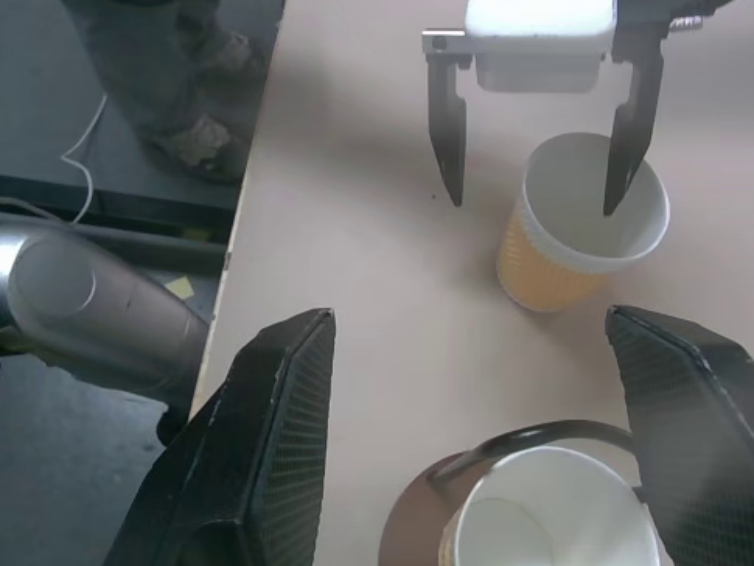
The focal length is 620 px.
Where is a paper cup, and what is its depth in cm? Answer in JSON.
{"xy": [543, 262], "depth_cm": 29.7}
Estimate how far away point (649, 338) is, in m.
0.087
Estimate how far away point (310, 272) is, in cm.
34.4
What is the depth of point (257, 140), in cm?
37.9
